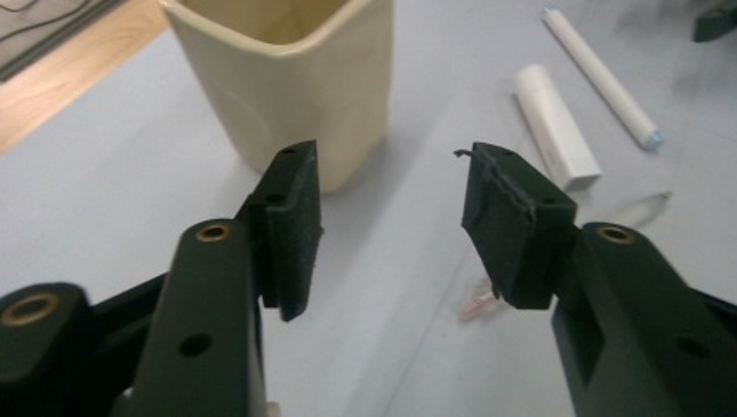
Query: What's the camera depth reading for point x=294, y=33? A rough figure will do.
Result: About 0.22 m
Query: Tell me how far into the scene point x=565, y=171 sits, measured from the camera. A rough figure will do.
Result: About 0.22 m
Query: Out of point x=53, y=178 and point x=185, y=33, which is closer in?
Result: Point x=185, y=33
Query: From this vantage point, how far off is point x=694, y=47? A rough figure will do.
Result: About 0.29 m
